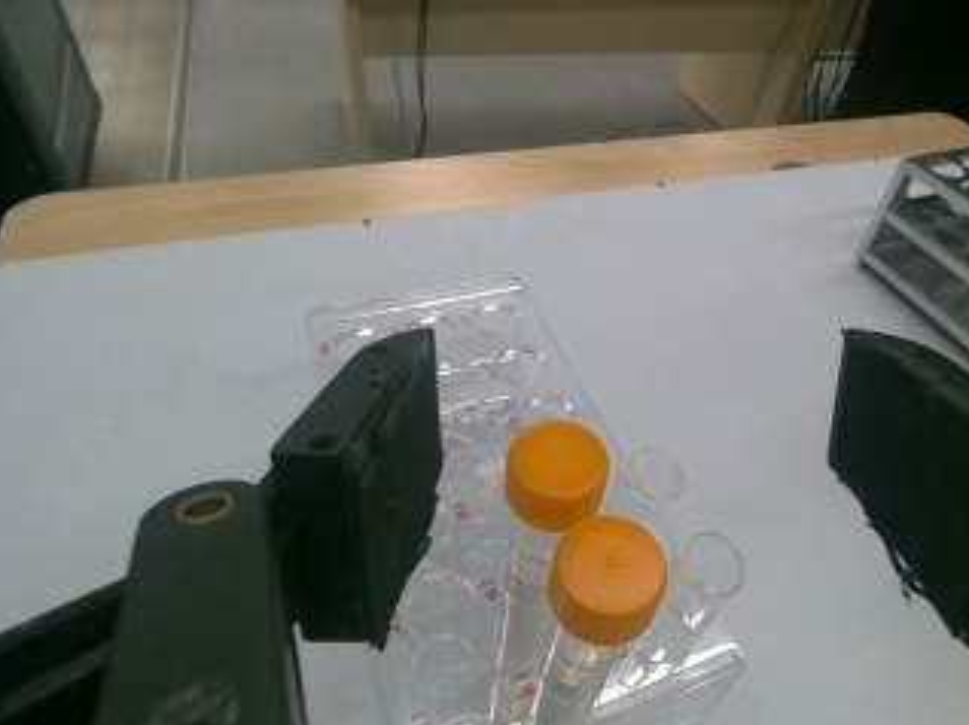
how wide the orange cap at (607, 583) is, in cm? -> 2.0 centimeters
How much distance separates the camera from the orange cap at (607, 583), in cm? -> 11.5 centimeters
